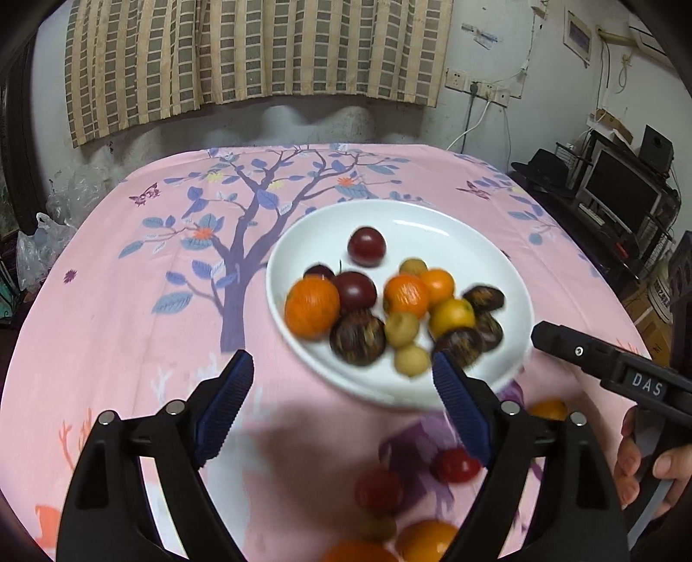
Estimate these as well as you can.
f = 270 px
Query: In this image, which is closer: the spot at pixel <511, 282> or the spot at pixel <414, 296>?
Result: The spot at pixel <414, 296>.
Query: In this image, which is closer: the spot at pixel <341, 198> or the spot at pixel <385, 490>?
Result: The spot at pixel <385, 490>.
Query: In this image, which is closer: the spot at pixel <216, 197> or the spot at pixel <432, 329>?
Result: The spot at pixel <432, 329>.
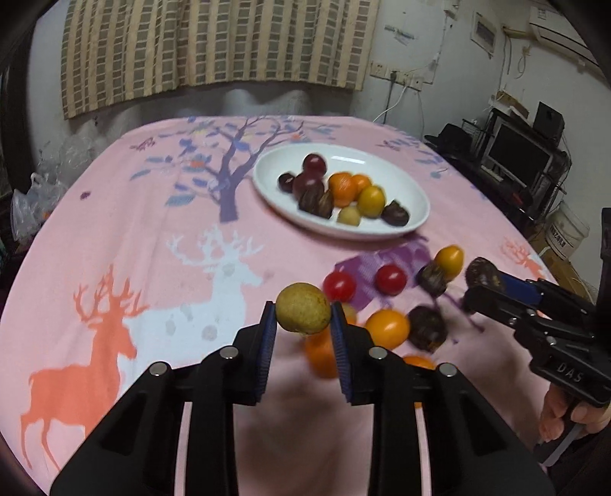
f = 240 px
Query: In this image, which is closer: the spot at pixel <186, 344> or the spot at pixel <438, 217>?
Result: The spot at pixel <186, 344>.
Query: In this image, which is closer: the spot at pixel <340, 55> or the spot at pixel <410, 119>?
Result: The spot at pixel <340, 55>.
Query: In this image, which is closer: the spot at pixel <474, 332> or the spot at pixel <383, 173>?
Result: The spot at pixel <474, 332>.
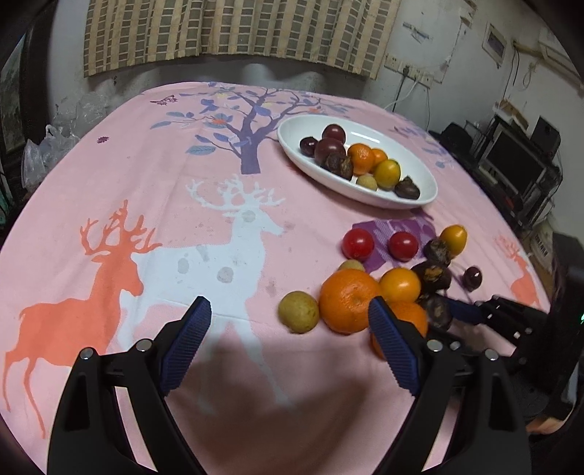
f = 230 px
Query: In this image, which is closer: the spot at pixel <243, 276> or the spot at pixel <371, 121>?
Result: The spot at pixel <243, 276>.
Query: In this image, which is closer: the spot at pixel <369, 358> or the spot at pixel <317, 130>?
Result: The spot at pixel <369, 358>.
Query: In this image, which is closer: the spot at pixel <125, 394> or the spot at pixel <216, 93>?
Result: The spot at pixel <125, 394>.
